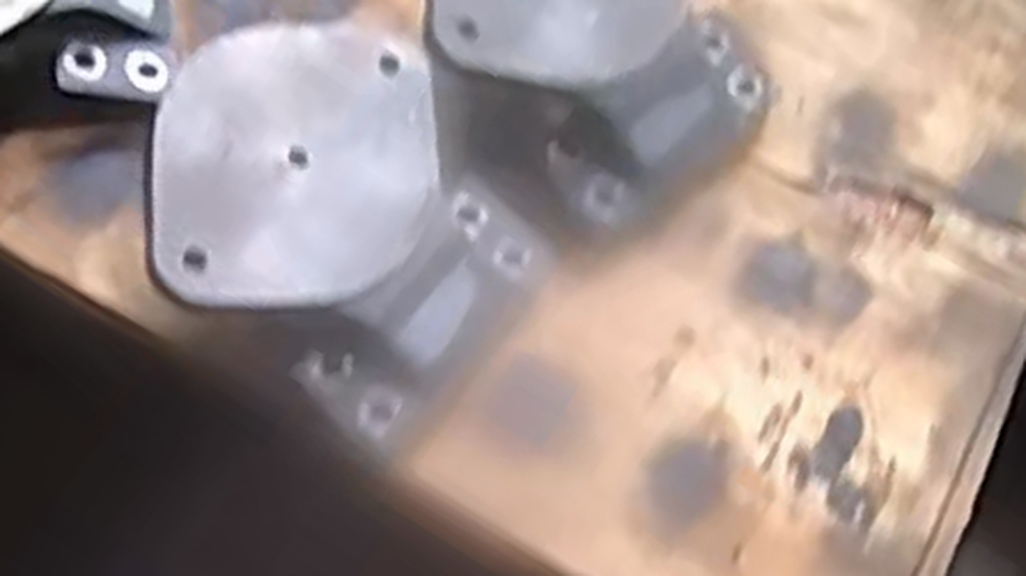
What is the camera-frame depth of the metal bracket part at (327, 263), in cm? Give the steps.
Edges: (176, 71), (499, 338)
Physical span across the view ≈ 20.8 cm
Span in the image = sqrt((499 - 176)^2 + (338 - 71)^2) = 419 px
Focal length ≈ 1390 px
Depth = focal length * physical span / span in the image = 1390 * 20.8 / 419 = 69.0 cm
